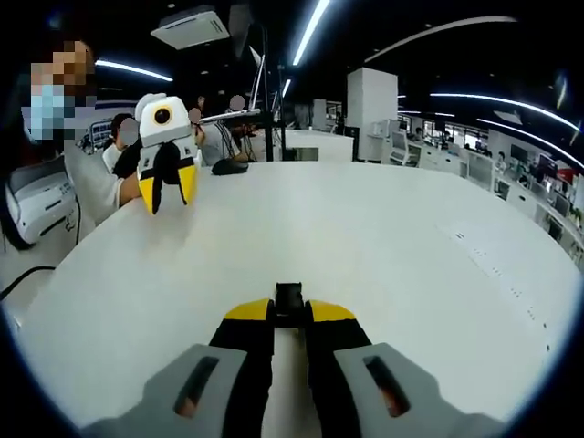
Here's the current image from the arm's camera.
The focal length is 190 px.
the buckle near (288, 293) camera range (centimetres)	13.5
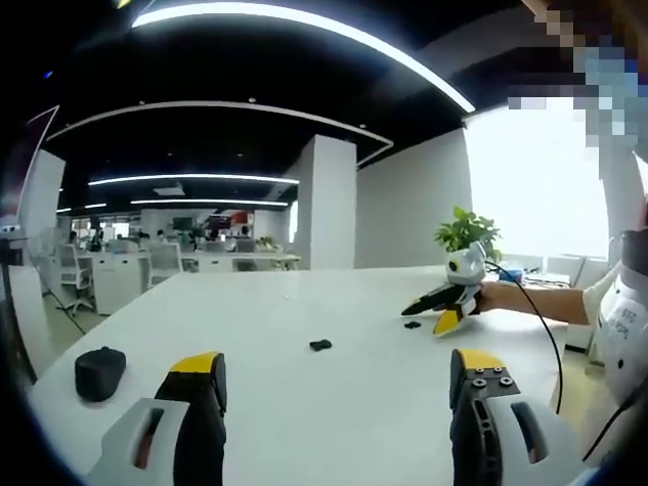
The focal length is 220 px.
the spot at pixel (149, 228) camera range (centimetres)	481.3
